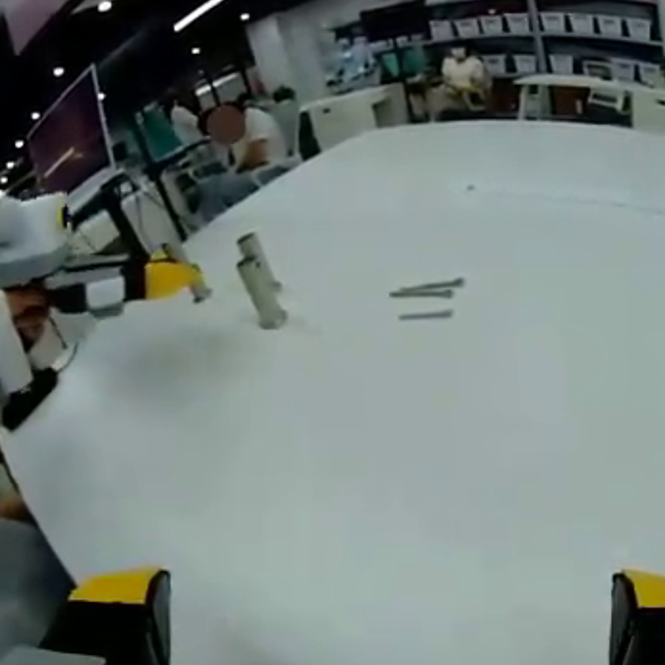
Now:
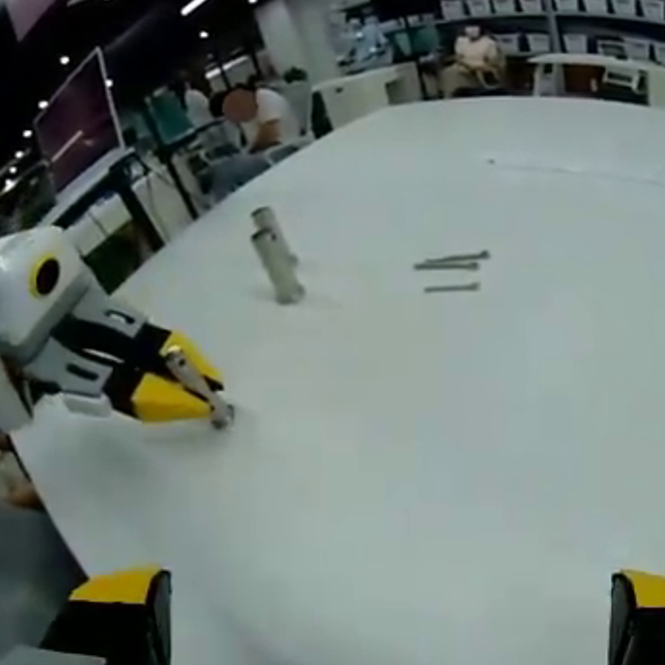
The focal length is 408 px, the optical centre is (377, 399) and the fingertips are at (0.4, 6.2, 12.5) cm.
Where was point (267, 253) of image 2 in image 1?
[251, 280]
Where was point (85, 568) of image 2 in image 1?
[75, 578]
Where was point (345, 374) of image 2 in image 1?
[324, 399]
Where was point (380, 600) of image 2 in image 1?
[363, 611]
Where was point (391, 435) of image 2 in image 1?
[368, 457]
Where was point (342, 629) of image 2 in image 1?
[329, 639]
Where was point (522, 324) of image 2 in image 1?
[494, 349]
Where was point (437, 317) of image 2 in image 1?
[414, 343]
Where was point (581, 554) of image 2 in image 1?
[566, 567]
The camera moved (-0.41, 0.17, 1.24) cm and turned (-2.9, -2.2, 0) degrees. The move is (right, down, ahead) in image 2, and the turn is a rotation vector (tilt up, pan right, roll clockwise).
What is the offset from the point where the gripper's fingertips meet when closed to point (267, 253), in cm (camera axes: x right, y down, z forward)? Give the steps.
Match in image 1: (251, 280)
Lens distortion: too large to triangulate
Depth ≈ 29.4 cm
Right of the camera ≈ -8.5 cm
Down from the camera ≈ -11.3 cm
From the fingertips = (right, down, depth) - fingertips = (-8.5, -11.3, 29.4) - (0.4, 6.2, 12.5) = (-8.9, -17.5, 16.9) cm
Between the fingers? no
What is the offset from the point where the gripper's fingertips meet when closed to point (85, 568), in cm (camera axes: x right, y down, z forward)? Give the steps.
Match in image 1: (75, 578)
Lens distortion: too large to triangulate
Depth ≈ 20.6 cm
Right of the camera ≈ -19.8 cm
Down from the camera ≈ 11.4 cm
From the fingertips = (right, down, depth) - fingertips = (-19.8, 11.4, 20.6) - (0.4, 6.2, 12.5) = (-20.2, 5.2, 8.1) cm
Between the fingers? no
